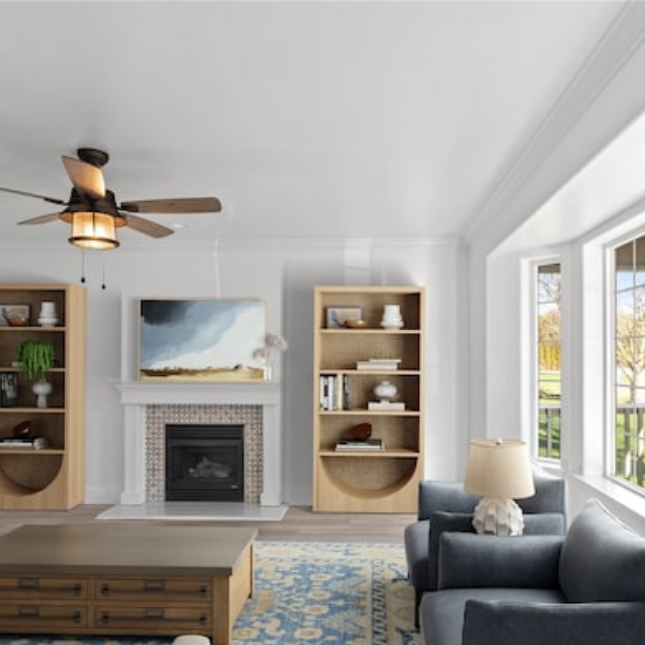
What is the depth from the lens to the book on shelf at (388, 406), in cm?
573.0
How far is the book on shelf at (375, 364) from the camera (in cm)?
574.6
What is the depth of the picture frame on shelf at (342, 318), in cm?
587.9
